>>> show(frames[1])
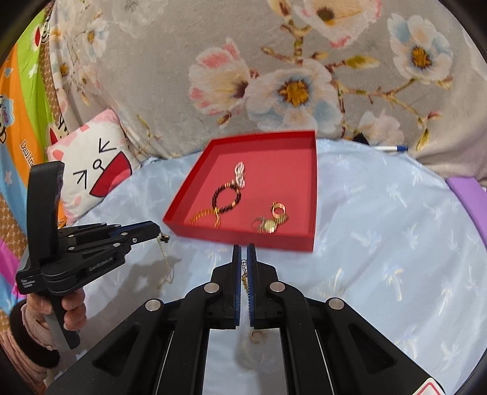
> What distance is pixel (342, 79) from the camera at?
Around 28.2 centimetres.
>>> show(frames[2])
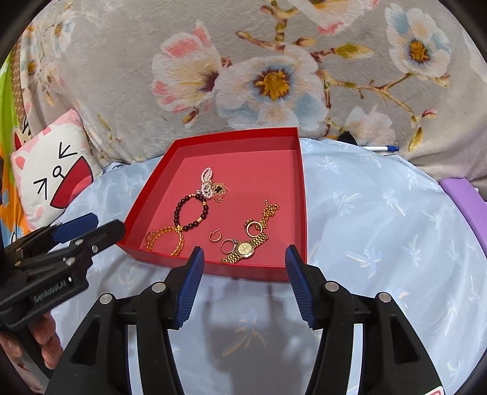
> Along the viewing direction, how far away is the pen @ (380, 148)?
The depth is 32.3 centimetres.
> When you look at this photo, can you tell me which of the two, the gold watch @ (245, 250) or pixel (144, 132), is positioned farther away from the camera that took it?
pixel (144, 132)
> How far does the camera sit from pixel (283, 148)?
I'd say 33.2 centimetres.
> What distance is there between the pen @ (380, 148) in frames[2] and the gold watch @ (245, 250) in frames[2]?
Looks like 36.2 centimetres.
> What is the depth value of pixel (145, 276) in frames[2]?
Its depth is about 21.9 centimetres.
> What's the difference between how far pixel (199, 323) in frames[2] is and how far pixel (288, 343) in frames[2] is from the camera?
Approximately 2.7 centimetres.
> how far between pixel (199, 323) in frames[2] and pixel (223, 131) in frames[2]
approx 38.1 centimetres
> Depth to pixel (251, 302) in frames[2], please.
Maybe 18.0 centimetres.
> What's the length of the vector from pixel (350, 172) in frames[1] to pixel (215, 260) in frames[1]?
approx 28.2 centimetres
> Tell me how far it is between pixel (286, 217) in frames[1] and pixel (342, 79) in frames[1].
Roughly 30.5 centimetres in a straight line.
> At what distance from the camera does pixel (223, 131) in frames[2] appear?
Approximately 40.8 centimetres.
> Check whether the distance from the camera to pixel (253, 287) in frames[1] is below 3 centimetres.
no
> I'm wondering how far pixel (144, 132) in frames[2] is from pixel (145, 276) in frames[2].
Around 38.4 centimetres.
